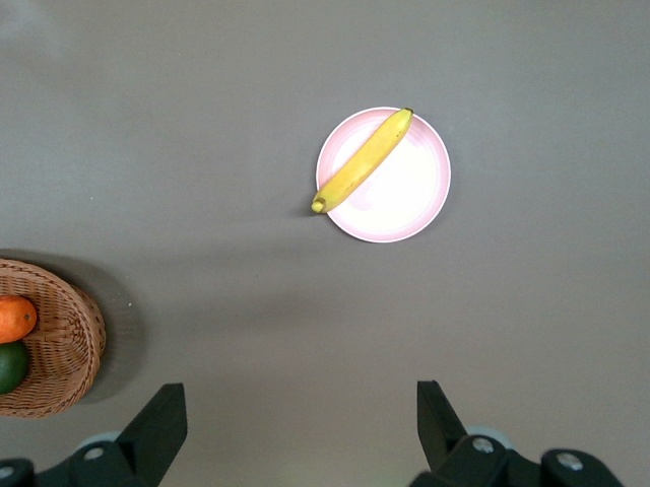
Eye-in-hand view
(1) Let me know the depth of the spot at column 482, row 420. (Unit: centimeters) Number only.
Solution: 65.3
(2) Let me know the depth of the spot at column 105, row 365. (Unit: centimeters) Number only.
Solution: 65.5
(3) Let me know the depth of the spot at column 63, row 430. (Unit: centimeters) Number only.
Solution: 67.4
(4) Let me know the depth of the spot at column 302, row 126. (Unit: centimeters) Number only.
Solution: 59.2
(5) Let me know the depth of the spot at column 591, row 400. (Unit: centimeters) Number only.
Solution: 64.3
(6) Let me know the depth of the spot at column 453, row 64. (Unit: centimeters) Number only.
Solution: 57.4
